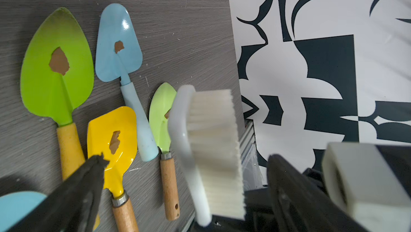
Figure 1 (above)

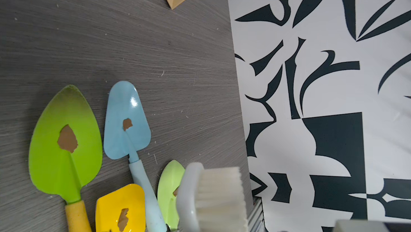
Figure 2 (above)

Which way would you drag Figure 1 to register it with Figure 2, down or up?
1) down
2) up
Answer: 1) down
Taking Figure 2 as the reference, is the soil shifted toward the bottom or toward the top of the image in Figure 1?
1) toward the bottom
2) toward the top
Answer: 2) toward the top
